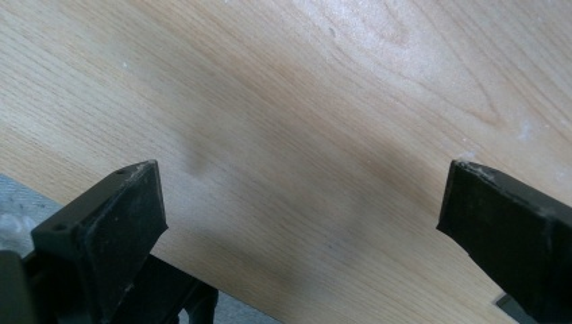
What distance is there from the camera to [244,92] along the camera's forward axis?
0.332 ft

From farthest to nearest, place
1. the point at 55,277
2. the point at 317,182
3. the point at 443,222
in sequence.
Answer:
1. the point at 317,182
2. the point at 443,222
3. the point at 55,277

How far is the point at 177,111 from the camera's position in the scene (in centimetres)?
10.3

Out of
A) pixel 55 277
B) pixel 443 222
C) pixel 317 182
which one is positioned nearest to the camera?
pixel 55 277

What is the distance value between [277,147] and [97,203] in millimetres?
59

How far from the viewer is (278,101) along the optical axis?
102 mm

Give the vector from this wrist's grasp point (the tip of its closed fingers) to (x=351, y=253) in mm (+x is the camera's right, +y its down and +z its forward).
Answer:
(18, 30, 6)

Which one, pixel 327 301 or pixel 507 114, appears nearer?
pixel 507 114

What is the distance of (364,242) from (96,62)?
117 millimetres

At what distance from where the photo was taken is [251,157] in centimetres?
10.8

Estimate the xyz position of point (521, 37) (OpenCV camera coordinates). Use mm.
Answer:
(78, -41, 96)

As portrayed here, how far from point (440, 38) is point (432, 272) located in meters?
0.090

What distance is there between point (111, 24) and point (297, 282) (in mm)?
117

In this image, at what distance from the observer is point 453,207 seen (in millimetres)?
84

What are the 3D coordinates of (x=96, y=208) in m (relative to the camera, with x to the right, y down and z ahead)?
(-0.039, 0.010, 0.061)

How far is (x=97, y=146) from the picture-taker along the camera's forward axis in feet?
0.349

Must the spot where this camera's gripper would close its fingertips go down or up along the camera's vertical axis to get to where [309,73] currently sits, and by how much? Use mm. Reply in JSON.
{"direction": "up", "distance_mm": 36}

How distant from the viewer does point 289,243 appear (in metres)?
0.117

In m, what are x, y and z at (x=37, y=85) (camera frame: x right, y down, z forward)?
(-0.085, -0.026, 0.100)

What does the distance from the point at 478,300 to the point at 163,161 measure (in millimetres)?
141

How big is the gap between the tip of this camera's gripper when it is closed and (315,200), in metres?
0.009

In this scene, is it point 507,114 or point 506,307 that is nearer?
point 507,114

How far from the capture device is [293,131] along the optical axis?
105 millimetres

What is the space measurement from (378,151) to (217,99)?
0.198 feet

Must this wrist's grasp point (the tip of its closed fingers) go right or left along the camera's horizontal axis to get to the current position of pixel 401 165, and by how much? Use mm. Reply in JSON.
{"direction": "right", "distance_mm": 34}

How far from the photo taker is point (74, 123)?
0.104 meters

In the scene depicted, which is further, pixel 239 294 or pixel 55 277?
pixel 239 294
